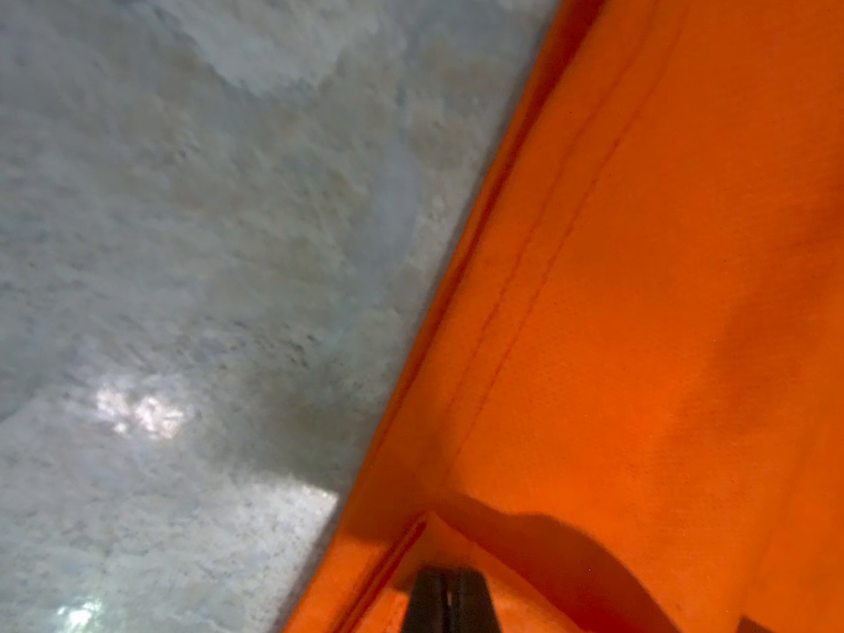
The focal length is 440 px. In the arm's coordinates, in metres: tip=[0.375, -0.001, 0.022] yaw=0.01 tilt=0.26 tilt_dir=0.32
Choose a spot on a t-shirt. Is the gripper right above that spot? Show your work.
T-shirt: at (748, 284)
Going straight down, the gripper lands at: (441, 563)
Offset right in the image ~ 0.069 m
Offset up in the image ~ 0.057 m
Image right, in the arm's axes = (cos(yaw), sin(yaw)) = (cos(0.01), sin(0.01)) = (1.000, 0.010)
Image up, in the arm's axes = (-sin(yaw), cos(yaw)) = (-0.010, 1.000)
Move = offset right * image right + offset up * image up = 0.069 * (1.000, 0.010) + 0.057 * (-0.010, 1.000) = (0.068, 0.058) m
Target = tip + move = (0.375, -0.001) + (0.068, 0.058) = (0.443, 0.057) m
Length of the move = sqrt(0.068**2 + 0.058**2) = 0.089 m
Lined up (within 0.02 m)? 0.089 >= 0.02, so no
